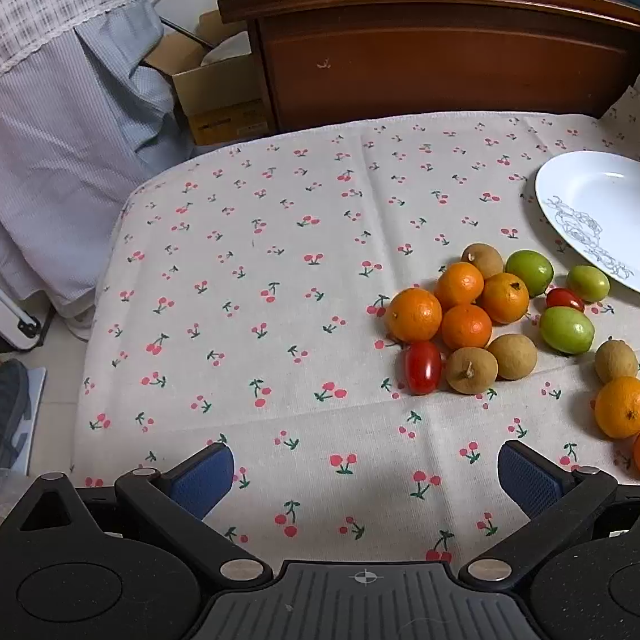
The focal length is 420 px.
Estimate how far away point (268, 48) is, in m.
0.355
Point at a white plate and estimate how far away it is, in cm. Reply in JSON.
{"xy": [628, 218], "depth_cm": 31.4}
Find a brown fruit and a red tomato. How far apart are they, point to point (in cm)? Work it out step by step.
Brown fruit: pixel (471, 368), depth ~ 21.7 cm
Red tomato: pixel (421, 358), depth ~ 23.2 cm
Offset in the image plane ~ 2.5 cm
Depth offset = 23.2 - 21.7 = 1.5 cm
Total distance = sqrt(offset in the image plane**2 + depth offset**2) = sqrt(2.5**2 + 1.5**2) = 2.9 cm
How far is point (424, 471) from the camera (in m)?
0.210
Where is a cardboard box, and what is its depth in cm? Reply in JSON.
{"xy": [219, 98], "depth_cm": 50.4}
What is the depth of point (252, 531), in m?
0.196
